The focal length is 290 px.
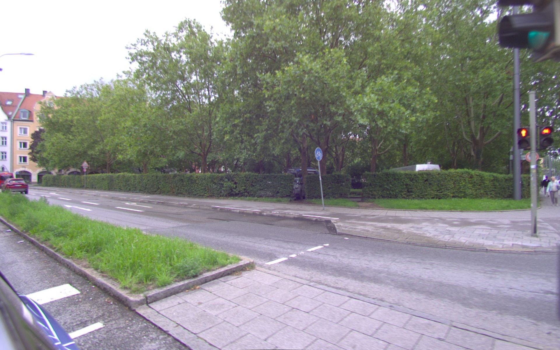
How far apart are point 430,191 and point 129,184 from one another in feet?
89.9

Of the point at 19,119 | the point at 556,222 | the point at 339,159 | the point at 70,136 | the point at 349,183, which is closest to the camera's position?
the point at 556,222

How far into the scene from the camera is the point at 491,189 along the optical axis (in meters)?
18.0

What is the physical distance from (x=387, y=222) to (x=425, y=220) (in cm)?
157

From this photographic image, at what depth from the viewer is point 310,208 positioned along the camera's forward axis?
14871 mm

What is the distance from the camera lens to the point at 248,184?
19.8 m

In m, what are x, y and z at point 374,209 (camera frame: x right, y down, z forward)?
(4.59, 1.61, 13.59)

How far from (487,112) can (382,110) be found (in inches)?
533

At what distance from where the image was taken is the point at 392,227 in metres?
9.14

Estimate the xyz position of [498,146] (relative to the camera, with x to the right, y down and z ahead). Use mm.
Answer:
(30195, -3584, 39467)

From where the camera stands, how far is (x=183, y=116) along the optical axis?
25701 mm

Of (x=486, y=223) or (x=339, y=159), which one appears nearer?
(x=486, y=223)

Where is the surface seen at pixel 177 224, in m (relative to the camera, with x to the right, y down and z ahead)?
(-3.54, 1.75, 10.48)

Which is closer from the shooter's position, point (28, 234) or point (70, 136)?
point (28, 234)

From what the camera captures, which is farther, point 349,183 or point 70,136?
point 70,136

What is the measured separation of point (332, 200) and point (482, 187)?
30.2 ft

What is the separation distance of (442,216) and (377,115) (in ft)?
15.1

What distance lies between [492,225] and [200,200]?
17.6 meters

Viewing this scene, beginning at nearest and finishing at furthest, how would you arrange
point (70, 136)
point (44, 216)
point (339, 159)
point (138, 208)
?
point (44, 216) → point (138, 208) → point (339, 159) → point (70, 136)

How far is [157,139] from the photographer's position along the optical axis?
76.1 ft

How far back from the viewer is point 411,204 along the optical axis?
14.2m

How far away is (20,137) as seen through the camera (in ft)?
239

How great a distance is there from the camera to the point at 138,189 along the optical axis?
95.1 feet
